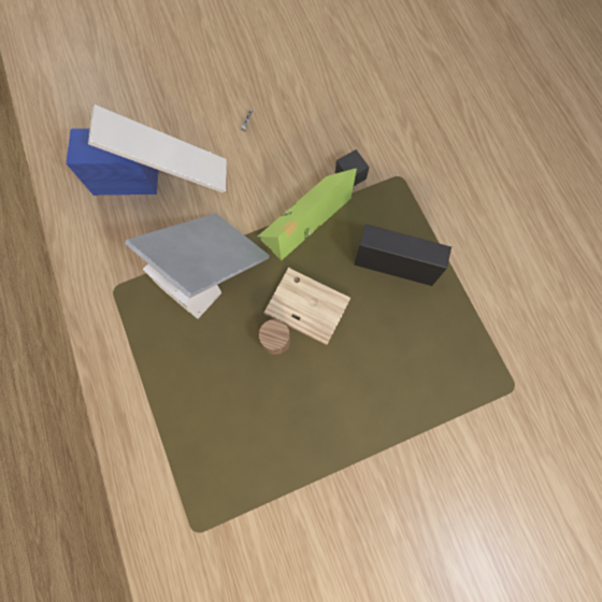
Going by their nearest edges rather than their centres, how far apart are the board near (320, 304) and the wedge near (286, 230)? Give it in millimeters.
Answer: 16
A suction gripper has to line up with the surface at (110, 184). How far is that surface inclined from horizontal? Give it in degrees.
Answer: 90
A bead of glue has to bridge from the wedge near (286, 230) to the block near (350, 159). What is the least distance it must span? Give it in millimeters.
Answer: 6
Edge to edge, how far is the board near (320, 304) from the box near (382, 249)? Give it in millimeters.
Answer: 43
